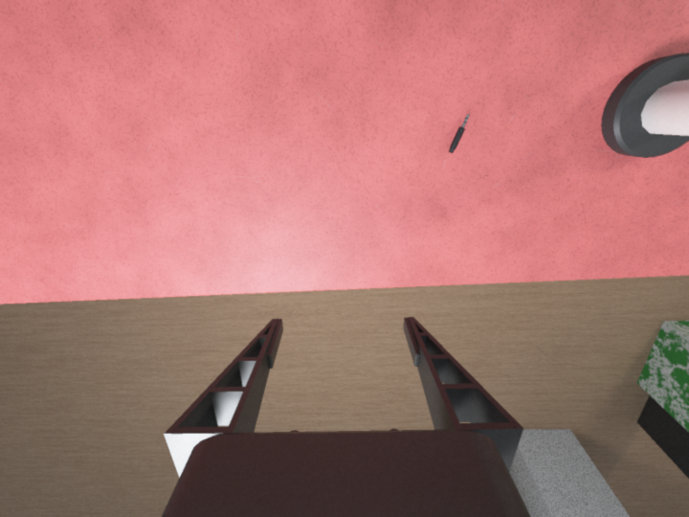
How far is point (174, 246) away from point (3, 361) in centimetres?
192.0

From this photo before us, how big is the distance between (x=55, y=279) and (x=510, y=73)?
2.038ft

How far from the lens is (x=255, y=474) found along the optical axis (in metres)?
0.087

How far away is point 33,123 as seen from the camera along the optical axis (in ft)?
1.112

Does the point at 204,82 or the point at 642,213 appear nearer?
the point at 204,82

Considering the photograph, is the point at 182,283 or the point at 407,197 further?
the point at 182,283

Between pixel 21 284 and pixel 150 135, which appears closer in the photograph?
pixel 150 135

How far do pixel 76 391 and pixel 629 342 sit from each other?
2638 millimetres

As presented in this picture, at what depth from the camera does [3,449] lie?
181.0 centimetres

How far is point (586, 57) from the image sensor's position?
29.0 cm

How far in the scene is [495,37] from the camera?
287mm

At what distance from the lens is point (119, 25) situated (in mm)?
297

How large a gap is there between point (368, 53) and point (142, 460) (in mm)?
2380

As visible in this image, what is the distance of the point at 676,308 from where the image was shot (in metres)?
1.204

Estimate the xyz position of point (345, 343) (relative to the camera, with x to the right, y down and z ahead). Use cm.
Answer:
(0.6, 38.0, 135.4)

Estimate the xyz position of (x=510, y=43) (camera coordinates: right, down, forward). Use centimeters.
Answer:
(15.8, -20.5, 28.8)

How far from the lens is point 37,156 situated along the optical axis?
354 mm

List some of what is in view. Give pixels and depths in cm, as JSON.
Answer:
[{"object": "plug", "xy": [458, 135], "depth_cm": 31.7}]
